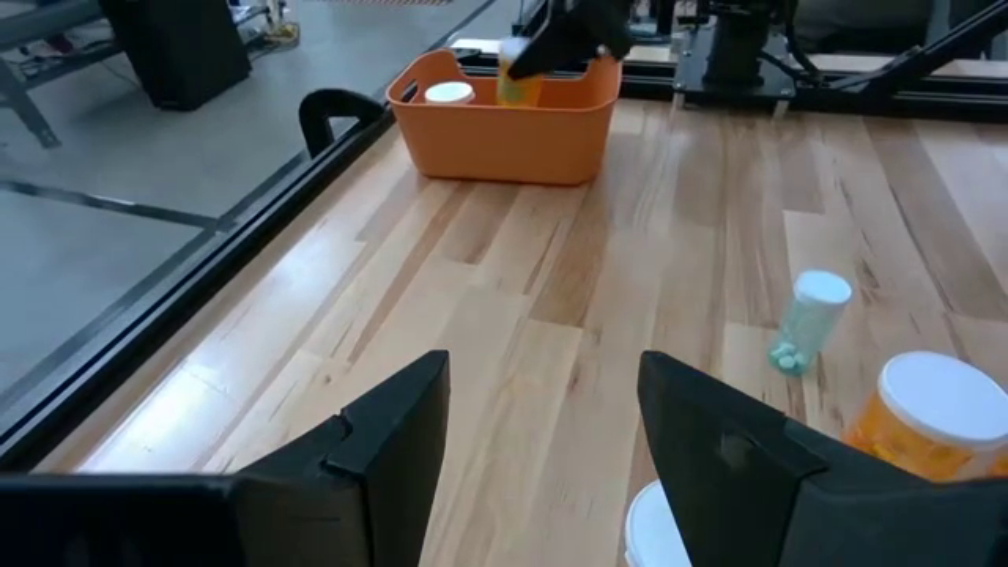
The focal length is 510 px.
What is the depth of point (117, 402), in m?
0.314
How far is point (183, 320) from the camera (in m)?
0.364
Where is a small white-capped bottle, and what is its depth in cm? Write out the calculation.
Pixel: (824, 292)
Opposite edges: (786, 311), (829, 333)
Span in pixels = √((829 − 786)² + (333 − 311)²) = 48 px
Physical span ≈ 2.5 cm
Distance from the camera = focal length × physical span / span in pixels = 510 × 2.5 / 48 = 26.6 cm
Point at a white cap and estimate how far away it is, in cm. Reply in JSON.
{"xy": [939, 394], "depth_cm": 21.0}
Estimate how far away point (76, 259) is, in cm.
187.6
